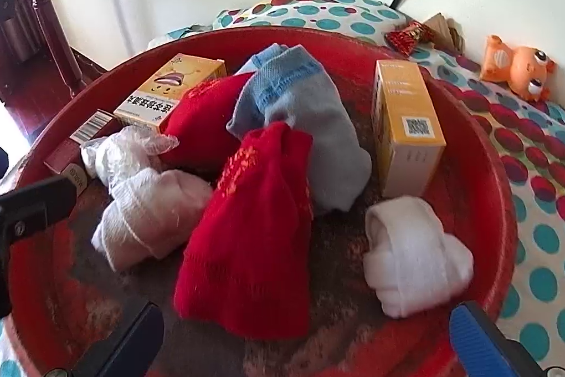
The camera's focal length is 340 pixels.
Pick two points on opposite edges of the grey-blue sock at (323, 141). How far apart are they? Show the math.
Physical size ≈ 8.8 cm
Edge pixels: (252, 76), (367, 181)
Size in pixels = √((367 - 252)² + (181 - 76)²) = 156 px
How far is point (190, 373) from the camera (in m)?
0.15
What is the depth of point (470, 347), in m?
0.09
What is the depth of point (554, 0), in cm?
22.1
